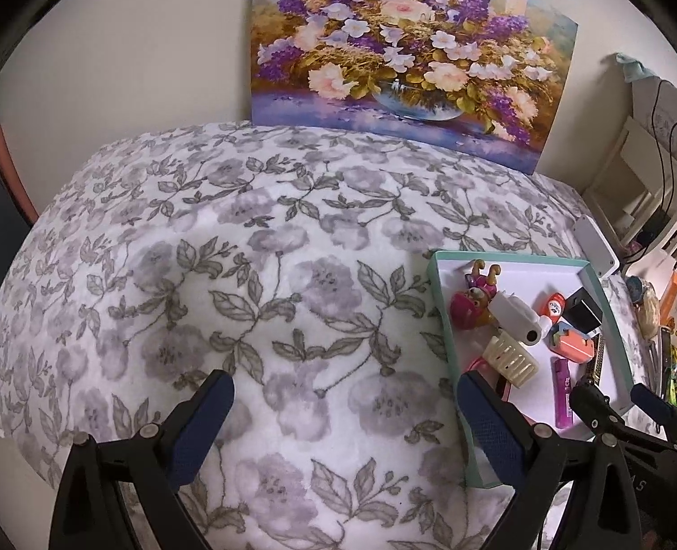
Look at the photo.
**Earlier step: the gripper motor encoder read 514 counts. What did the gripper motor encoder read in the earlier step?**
514 counts

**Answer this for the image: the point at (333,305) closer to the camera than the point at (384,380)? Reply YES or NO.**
NO

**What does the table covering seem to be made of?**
Soft printed fabric

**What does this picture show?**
It shows a table with a floral cover, a shallow box of small objects on it, a flower painting behind it, and dark gripper parts at the bottom of the view.

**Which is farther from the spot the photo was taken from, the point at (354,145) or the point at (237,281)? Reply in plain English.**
I'd go with the point at (354,145).

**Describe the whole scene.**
A table is covered with a white cloth printed with grey flowers and leaves, and most of it is bare. On the right is a shallow white box with a teal rim holding a jumble of small colourful items, with more clutter beyond it. A painting of flowers in a bowl stands at the back, and two dark gripper assemblies with blue-grey pads reach in from the bottom.

